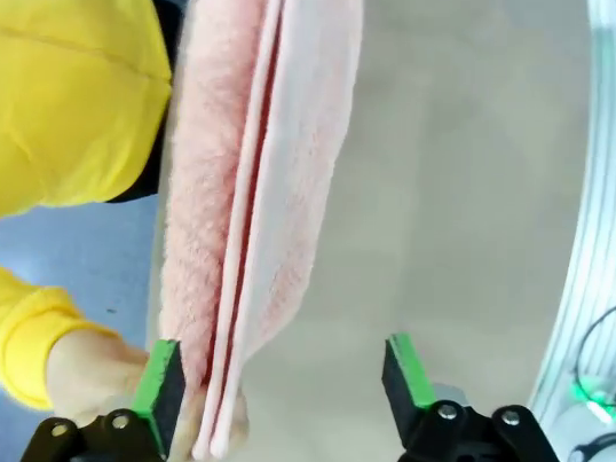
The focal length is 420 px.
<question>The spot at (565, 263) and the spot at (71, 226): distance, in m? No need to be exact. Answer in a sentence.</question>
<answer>As the crow flies, the spot at (565, 263) to the spot at (71, 226) is 1.79 m.</answer>
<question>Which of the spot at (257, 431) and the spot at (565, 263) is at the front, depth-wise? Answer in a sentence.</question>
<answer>Of the spot at (257, 431) and the spot at (565, 263), the lower depth value goes to the spot at (565, 263).</answer>
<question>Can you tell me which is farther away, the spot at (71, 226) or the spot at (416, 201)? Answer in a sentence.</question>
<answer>Of the spot at (71, 226) and the spot at (416, 201), the camera is farther from the spot at (71, 226).</answer>
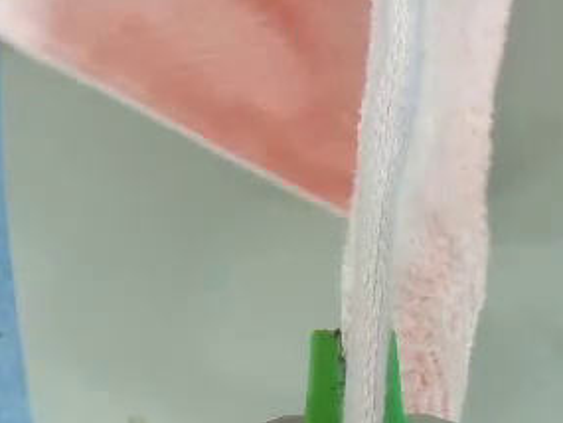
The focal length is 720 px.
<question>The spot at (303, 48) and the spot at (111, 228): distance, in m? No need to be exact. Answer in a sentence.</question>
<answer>As the crow flies, the spot at (303, 48) to the spot at (111, 228) is 0.21 m.</answer>
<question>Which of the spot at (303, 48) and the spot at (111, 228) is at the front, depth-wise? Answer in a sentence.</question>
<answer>Of the spot at (303, 48) and the spot at (111, 228), the lower depth value goes to the spot at (303, 48).</answer>
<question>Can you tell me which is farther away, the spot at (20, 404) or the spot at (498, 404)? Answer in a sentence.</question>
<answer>Of the spot at (20, 404) and the spot at (498, 404), the camera is farther from the spot at (20, 404).</answer>
